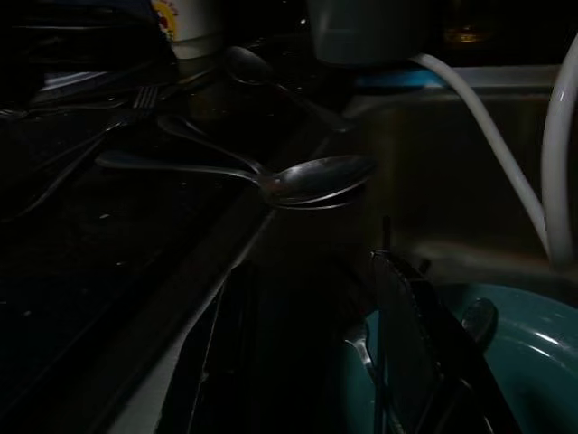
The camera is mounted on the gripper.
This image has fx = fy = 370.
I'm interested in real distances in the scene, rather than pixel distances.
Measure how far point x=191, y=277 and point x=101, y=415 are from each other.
2.6 inches.
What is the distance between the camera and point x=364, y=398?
9.8 inches.
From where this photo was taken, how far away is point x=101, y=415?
5.2 inches.
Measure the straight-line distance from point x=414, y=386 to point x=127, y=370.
4.7 inches.
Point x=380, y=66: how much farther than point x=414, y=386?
10.1 inches.
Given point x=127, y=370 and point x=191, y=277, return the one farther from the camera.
Point x=191, y=277.
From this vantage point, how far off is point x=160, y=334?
6.2 inches.
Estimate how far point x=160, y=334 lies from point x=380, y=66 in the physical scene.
11.5 inches.
